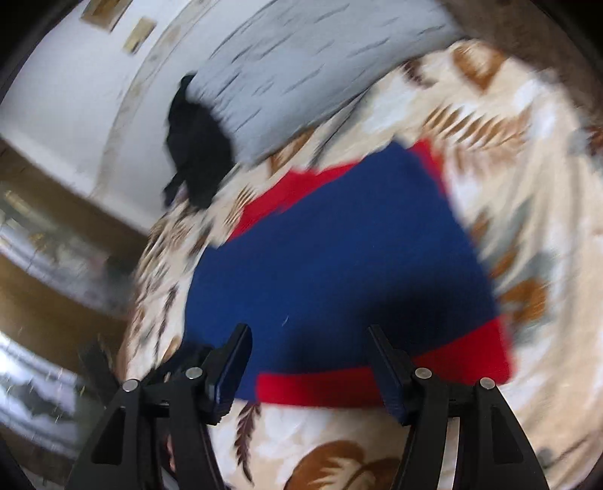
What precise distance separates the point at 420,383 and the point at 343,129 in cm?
37.6

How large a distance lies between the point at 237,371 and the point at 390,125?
322 millimetres

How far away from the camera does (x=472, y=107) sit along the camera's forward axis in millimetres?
174

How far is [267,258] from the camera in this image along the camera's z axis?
265mm

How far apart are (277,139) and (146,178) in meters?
1.040

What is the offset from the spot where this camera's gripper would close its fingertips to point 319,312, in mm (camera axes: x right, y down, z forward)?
(10, 1, 54)

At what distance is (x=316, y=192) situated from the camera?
27.6cm

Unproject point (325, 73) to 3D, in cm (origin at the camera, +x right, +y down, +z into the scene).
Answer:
(3.4, -33.6, 30.1)

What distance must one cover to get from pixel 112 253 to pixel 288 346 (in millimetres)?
1433

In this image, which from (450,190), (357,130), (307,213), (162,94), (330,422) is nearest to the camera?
(330,422)

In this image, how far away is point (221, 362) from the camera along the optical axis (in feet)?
0.271

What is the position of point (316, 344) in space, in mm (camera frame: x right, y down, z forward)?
(8, 62, 175)

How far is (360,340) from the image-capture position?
0.156 meters

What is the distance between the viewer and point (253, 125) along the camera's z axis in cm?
38.6

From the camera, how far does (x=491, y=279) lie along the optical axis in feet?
0.388

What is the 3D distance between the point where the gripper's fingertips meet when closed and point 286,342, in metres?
0.071

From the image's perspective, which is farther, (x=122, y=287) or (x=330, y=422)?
(x=122, y=287)

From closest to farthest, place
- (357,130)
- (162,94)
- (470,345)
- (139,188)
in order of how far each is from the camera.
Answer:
(470,345) → (357,130) → (162,94) → (139,188)

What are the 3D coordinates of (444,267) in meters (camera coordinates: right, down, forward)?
(0.097, 0.001, 0.140)

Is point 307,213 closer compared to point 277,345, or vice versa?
point 277,345

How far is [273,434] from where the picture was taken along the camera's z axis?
0.175 metres

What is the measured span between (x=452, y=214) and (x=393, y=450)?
0.182 metres

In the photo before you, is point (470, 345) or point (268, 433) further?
point (268, 433)

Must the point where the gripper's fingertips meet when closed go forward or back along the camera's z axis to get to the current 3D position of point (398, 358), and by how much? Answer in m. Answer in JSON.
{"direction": "back", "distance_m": 0.046}

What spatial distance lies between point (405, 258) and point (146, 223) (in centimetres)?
158.3

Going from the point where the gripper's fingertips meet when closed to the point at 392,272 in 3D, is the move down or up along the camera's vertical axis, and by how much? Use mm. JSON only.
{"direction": "up", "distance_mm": 31}

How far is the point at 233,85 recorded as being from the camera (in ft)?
1.213
